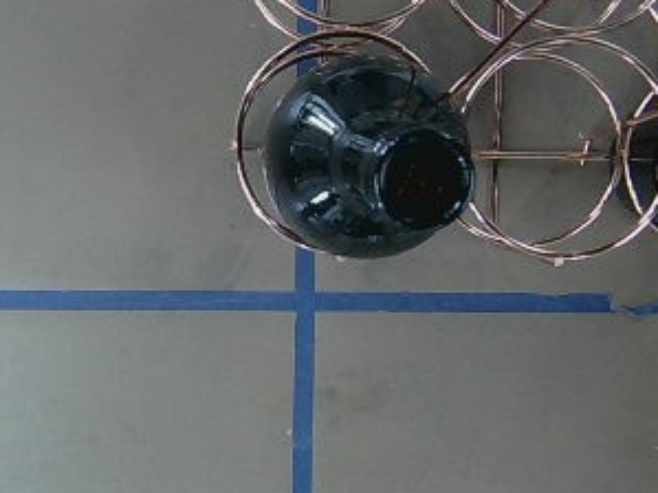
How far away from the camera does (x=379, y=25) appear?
401mm

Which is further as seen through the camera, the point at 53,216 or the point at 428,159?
the point at 53,216

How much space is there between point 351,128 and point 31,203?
0.230 m

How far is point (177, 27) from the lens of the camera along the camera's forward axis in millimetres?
502

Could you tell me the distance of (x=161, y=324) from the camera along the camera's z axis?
51.0cm

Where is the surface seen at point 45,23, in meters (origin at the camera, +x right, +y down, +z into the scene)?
(-0.140, -0.111, 0.496)

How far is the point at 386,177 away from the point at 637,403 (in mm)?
323

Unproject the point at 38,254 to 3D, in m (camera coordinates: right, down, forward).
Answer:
(-0.145, 0.004, 0.502)

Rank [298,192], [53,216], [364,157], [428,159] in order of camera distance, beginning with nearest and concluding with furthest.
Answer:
[428,159] → [364,157] → [298,192] → [53,216]

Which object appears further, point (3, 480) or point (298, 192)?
point (3, 480)

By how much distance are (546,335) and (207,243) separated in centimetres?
17.6

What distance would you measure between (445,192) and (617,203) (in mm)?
288

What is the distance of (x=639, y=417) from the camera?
0.535m

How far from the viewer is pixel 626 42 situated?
1.702ft

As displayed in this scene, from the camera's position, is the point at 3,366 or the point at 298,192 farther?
the point at 3,366

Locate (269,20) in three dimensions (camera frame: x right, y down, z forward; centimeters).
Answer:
(-2.7, -10.2, 46.3)

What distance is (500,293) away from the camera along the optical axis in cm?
52.5

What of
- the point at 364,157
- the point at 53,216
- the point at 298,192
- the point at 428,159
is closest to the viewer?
the point at 428,159

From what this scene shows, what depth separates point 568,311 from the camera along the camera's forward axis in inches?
20.81

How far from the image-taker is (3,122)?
1.629ft

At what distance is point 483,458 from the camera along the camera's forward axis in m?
0.529

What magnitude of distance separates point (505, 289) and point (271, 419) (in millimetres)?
134

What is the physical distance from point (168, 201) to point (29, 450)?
145 millimetres
